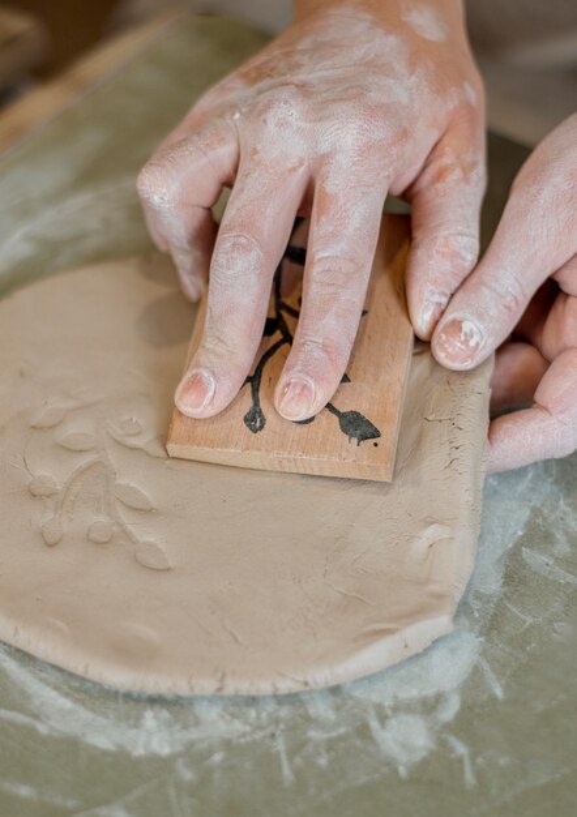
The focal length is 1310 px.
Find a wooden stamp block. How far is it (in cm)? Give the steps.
Position in the image: (350, 406)
Opposite edges: (222, 463), (407, 244)
Span in the image = √((407 - 222)² + (463 - 244)²) = 287 px
Real span ≈ 7.6 cm
Distance = focal length × real span / span in the image = 1310 × 7.6 / 287 = 34.7 cm
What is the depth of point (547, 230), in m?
0.364
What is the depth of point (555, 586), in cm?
34.8
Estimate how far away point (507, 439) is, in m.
0.361
